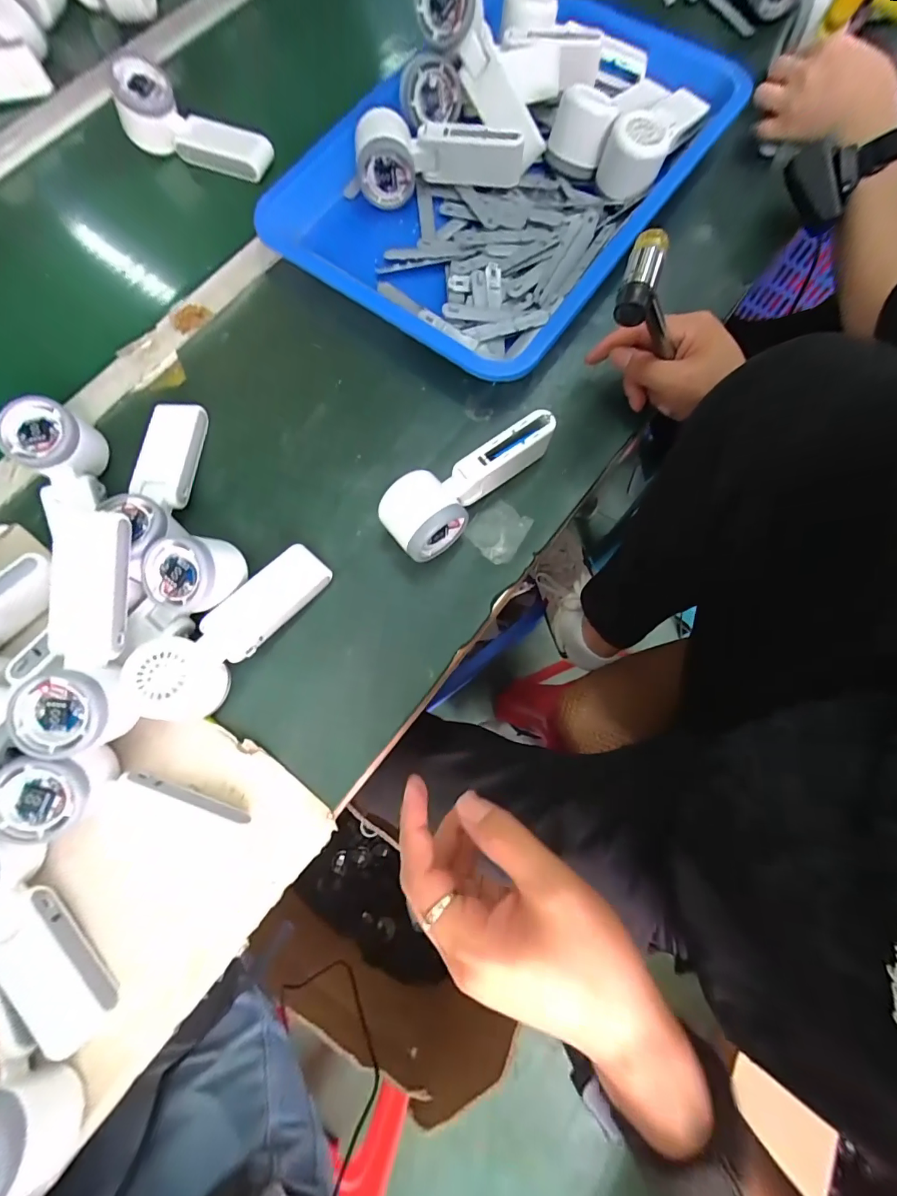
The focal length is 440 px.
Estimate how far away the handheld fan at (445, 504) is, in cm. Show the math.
Edge pixels: (403, 551), (546, 410)
True size ≈ 17.1 cm
Size in the image = √((546 − 403)² + (551 − 410)²) = 201 px
Distance = focal length × true size ÷ size in the image = 440 × 17.1 ÷ 201 = 37.4 cm
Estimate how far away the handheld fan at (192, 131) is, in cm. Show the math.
Edge pixels: (111, 66), (268, 169)
True size ≈ 19.7 cm
Size in the image = √((268 − 111)² + (169 − 66)²) = 188 px
Distance = focal length × true size ÷ size in the image = 440 × 19.7 ÷ 188 = 46.1 cm
